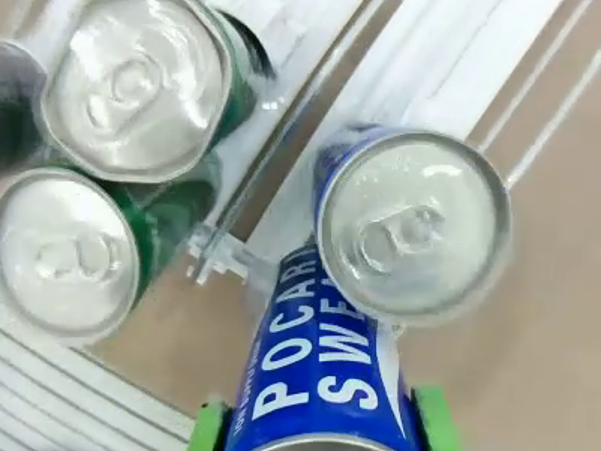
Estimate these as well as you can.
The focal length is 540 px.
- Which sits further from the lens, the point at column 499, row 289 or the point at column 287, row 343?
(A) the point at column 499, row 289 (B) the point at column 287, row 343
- A
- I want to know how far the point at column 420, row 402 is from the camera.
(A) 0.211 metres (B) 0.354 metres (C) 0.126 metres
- C
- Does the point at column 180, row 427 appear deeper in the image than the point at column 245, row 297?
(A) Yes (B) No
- A
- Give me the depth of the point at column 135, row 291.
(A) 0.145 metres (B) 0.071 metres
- A
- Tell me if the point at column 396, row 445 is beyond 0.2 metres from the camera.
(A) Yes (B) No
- B
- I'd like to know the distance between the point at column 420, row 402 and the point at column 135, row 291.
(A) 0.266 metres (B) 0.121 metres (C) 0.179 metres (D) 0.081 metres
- D
